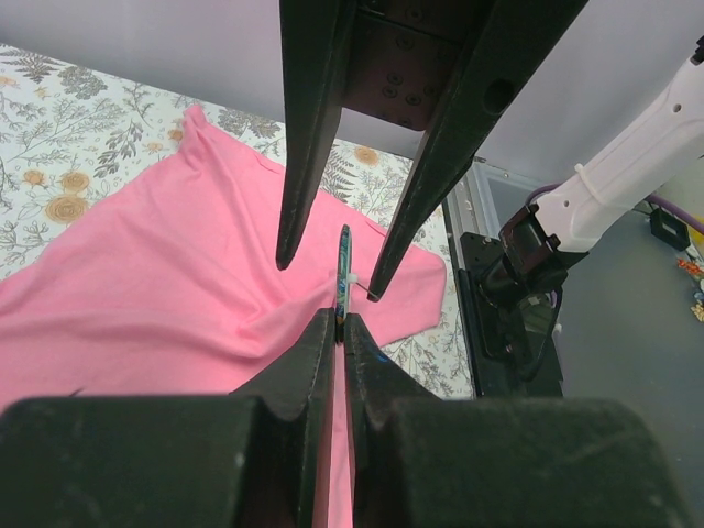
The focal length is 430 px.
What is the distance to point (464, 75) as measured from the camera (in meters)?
0.12

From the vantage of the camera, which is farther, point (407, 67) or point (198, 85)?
point (198, 85)

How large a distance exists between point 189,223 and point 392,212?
278mm

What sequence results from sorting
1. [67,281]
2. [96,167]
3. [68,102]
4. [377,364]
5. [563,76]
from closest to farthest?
[377,364], [67,281], [96,167], [68,102], [563,76]

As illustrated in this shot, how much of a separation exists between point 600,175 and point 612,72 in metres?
0.34

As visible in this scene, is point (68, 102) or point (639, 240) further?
point (639, 240)

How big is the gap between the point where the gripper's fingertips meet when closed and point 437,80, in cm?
9.4

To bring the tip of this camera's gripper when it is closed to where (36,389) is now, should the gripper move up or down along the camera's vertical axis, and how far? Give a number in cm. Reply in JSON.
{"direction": "down", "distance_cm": 8.2}

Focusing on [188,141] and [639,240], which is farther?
[639,240]

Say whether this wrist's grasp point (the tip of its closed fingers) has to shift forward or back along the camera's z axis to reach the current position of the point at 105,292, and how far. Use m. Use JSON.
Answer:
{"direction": "forward", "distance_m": 0.264}

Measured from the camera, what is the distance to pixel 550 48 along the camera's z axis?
11.2cm

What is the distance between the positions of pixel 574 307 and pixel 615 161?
0.992ft

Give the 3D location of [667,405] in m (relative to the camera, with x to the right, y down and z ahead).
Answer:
(0.443, 0.188, 0.583)

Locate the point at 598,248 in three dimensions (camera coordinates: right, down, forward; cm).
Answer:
(44.3, -3.5, 74.1)

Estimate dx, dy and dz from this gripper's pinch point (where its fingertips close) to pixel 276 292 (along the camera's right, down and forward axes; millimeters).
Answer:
(-71, 8, 320)

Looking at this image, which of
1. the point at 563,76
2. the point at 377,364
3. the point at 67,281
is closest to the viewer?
the point at 377,364

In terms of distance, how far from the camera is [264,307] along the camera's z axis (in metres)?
0.46

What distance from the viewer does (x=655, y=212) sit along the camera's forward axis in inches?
33.49

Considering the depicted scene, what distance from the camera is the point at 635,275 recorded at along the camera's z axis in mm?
732

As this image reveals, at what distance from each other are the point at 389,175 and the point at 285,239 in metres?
0.53

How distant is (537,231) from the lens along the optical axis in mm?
474

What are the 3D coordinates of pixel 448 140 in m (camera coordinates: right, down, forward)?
(0.032, -0.039, 0.131)

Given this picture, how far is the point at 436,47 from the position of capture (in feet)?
0.48

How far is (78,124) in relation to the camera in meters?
0.52

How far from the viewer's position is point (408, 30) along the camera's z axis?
14.3cm

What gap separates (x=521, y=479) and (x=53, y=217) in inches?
20.57
